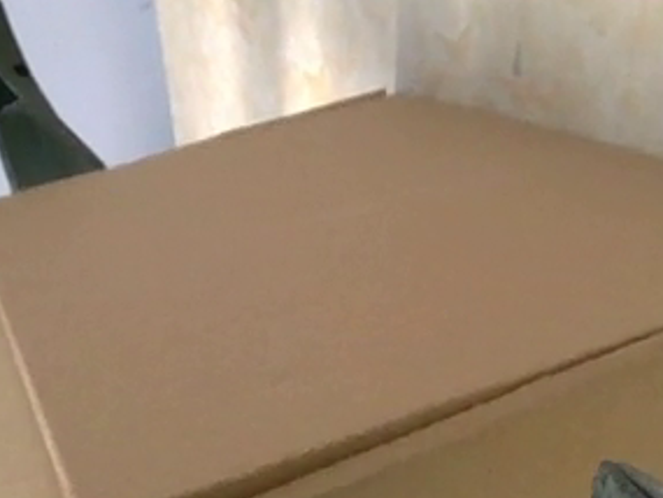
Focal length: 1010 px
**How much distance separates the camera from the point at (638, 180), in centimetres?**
26.6 centimetres

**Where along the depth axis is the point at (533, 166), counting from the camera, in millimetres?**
287 millimetres

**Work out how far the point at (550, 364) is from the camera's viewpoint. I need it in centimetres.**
17.6 centimetres

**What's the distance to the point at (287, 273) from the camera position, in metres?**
0.231 metres

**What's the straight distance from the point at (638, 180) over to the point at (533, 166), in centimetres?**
3.2 centimetres

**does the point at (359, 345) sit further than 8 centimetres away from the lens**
yes

